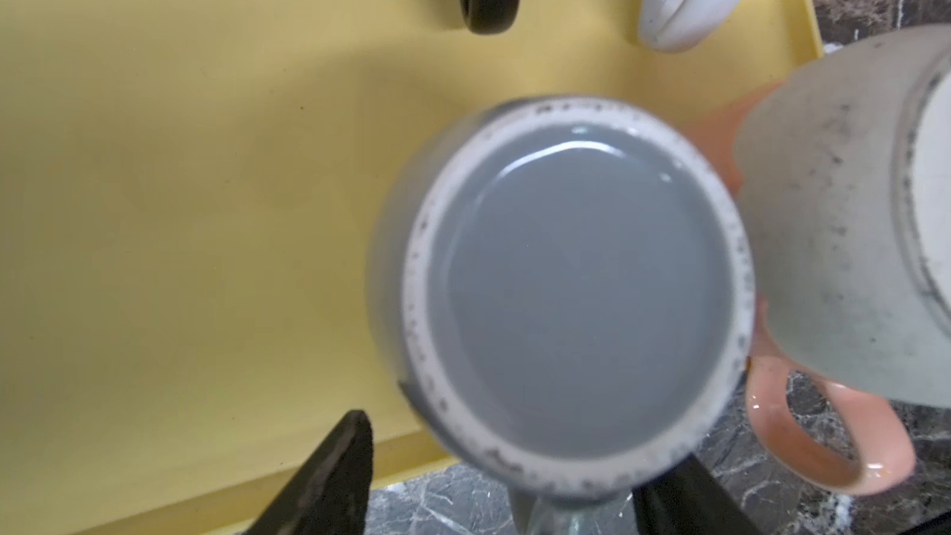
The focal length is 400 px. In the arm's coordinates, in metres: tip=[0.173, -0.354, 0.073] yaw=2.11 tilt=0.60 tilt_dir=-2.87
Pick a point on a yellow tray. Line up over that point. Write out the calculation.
Yellow tray: at (198, 68)
Going straight down, the gripper lands at: (465, 367)
Gap right in the picture ≈ -0.098 m
Gap up in the picture ≈ 0.104 m
Picture right, in the arm's axes = (cos(yaw), sin(yaw)) = (cos(2.11), sin(2.11)) = (-0.513, 0.858)
Picture up, in the arm's axes = (-sin(yaw), cos(yaw)) = (-0.858, -0.513)
Move = gap right · picture right + gap up · picture up = -0.098 · (-0.513, 0.858) + 0.104 · (-0.858, -0.513) = (-0.039, -0.137) m
New position = tip + move = (0.173, -0.354) + (-0.039, -0.137) = (0.134, -0.491) m
Length of the move = √((-0.039)² + (-0.137)²) = 0.142 m
Lined up already (within 0.02 m)? 0.142 ≥ 0.02, so no
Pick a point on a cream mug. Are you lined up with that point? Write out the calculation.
Cream mug: at (905, 173)
Going straight down, the gripper lands at: (465, 367)
Gap right in the picture ≈ 0.076 m
Gap up in the picture ≈ 0.056 m
Picture right, in the arm's axes = (cos(yaw), sin(yaw)) = (cos(2.11), sin(2.11)) = (-0.513, 0.858)
Picture up, in the arm's axes = (-sin(yaw), cos(yaw)) = (-0.858, -0.513)
Move = gap right · picture right + gap up · picture up = 0.076 · (-0.513, 0.858) + 0.056 · (-0.858, -0.513) = (-0.087, 0.036) m
New position = tip + move = (0.173, -0.354) + (-0.087, 0.036) = (0.086, -0.318) m
Length of the move = √((-0.087)² + 0.036²) = 0.094 m
Lined up (within 0.02 m)? 0.094 ≥ 0.02, so no
